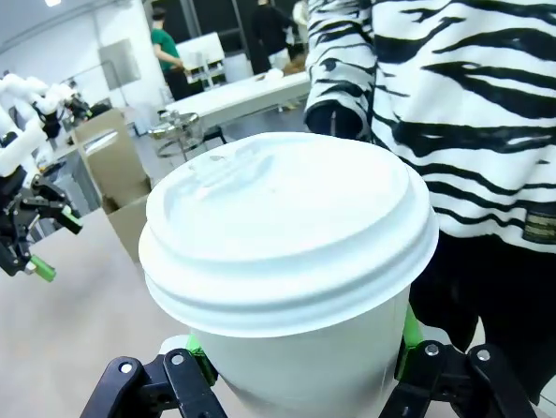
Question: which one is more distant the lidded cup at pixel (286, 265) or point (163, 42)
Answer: Point (163, 42).

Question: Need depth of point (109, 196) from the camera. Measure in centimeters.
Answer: Approximately 54.5 centimeters.

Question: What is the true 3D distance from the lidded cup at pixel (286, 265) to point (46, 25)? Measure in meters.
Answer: Approximately 6.549 meters.

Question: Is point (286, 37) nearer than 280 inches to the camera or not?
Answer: Yep.

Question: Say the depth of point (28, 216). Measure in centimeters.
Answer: Approximately 35.9 centimeters.

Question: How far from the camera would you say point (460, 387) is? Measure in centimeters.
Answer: Approximately 8.4 centimeters.

